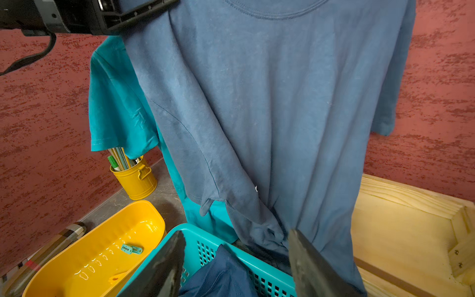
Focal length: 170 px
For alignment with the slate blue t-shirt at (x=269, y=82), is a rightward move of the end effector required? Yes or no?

Yes.

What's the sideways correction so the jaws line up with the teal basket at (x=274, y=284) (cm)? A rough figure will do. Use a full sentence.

The lateral move that lines the hand up with the teal basket at (x=274, y=284) is 6 cm to the right.

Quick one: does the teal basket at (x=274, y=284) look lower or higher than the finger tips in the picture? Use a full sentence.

The teal basket at (x=274, y=284) is lower in the picture.

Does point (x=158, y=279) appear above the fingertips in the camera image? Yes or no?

No.

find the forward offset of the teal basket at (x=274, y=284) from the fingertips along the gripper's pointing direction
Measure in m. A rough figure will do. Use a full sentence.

To be level with the teal basket at (x=274, y=284), the gripper must still advance 0.07 m.

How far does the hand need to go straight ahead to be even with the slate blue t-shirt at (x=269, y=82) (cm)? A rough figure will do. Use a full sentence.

Looking down the gripper's axis, the fingertips are behind the slate blue t-shirt at (x=269, y=82) by 16 cm.

